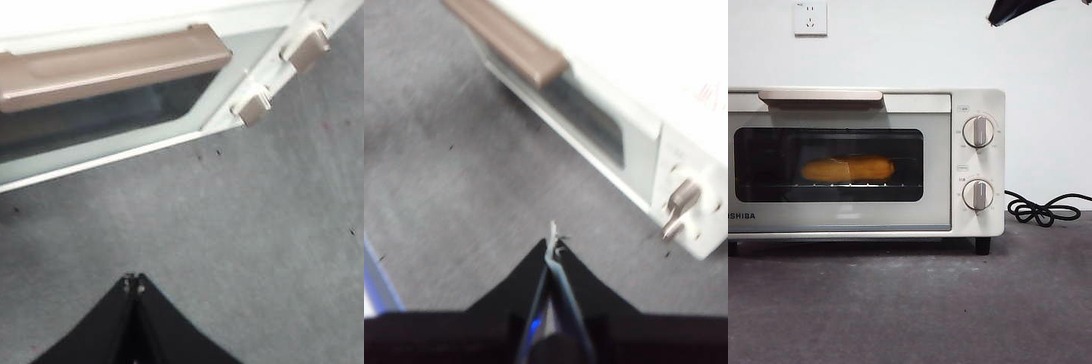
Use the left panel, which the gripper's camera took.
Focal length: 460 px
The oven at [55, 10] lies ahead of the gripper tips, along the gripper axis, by 13.0 cm.
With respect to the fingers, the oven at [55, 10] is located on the left.
